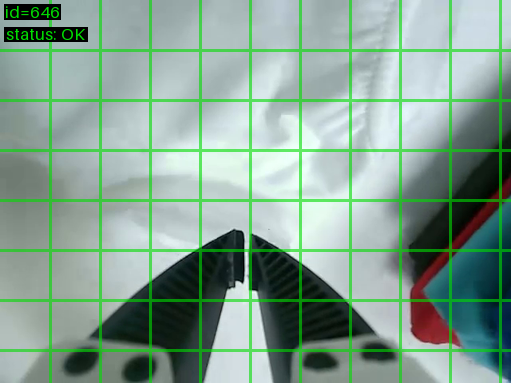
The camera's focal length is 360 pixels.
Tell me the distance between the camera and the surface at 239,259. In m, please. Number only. 0.127
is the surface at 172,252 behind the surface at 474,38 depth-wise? yes
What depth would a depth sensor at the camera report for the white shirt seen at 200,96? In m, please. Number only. 0.173
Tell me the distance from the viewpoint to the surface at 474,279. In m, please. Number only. 0.153
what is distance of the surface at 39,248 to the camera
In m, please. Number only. 0.211
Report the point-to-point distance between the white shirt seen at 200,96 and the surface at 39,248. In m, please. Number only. 0.133
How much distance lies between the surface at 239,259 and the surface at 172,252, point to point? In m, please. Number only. 0.094
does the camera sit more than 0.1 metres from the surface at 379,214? yes
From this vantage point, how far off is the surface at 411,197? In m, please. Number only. 0.190
